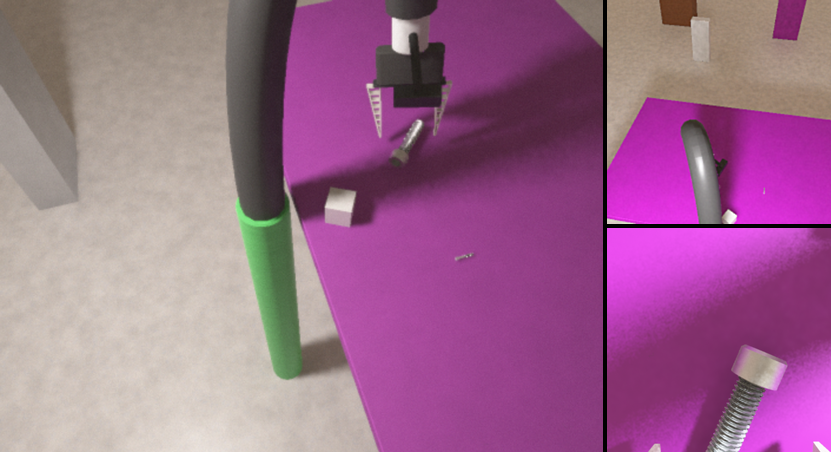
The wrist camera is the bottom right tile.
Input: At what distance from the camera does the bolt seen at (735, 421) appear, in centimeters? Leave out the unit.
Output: 13.0
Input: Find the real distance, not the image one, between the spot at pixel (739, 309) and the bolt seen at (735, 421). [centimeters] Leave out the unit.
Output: 7.6
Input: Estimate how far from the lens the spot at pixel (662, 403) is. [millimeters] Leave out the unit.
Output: 161
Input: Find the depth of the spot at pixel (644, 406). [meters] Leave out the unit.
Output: 0.162
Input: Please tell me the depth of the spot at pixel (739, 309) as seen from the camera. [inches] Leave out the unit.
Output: 6.1
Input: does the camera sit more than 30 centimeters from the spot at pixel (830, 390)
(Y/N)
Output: N
